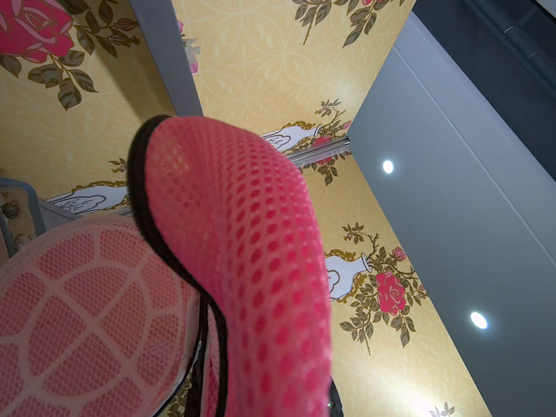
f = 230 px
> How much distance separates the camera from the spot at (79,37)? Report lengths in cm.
34.4cm
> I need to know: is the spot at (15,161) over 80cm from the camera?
no
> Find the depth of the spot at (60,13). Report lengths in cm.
31.5cm
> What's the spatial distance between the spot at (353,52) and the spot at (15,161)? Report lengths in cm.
78.4cm
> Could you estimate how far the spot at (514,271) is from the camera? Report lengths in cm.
149.8cm
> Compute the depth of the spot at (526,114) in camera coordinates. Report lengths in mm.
1383mm
